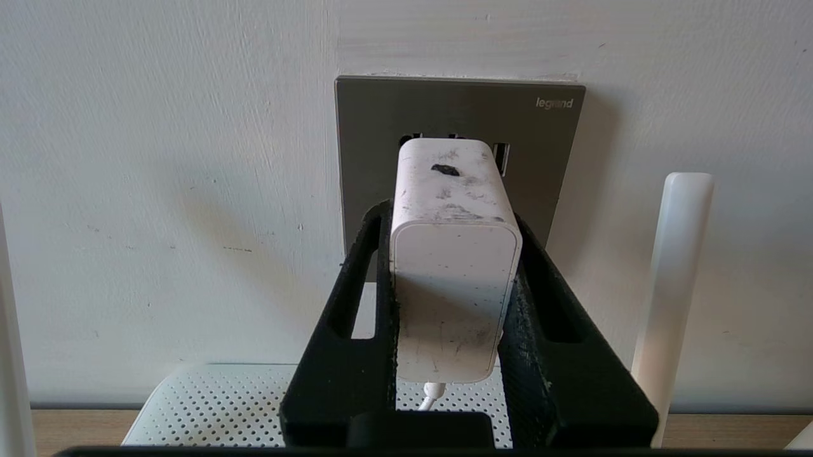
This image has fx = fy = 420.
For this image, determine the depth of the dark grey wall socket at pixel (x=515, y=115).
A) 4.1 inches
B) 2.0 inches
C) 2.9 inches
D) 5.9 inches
D
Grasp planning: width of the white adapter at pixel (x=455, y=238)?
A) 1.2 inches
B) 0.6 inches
A
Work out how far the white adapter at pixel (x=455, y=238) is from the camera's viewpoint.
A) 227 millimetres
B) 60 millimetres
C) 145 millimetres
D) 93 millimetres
D
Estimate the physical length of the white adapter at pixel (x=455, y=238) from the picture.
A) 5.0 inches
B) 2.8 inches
B
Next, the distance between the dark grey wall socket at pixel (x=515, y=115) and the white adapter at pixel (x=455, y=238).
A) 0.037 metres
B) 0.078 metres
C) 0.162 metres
B
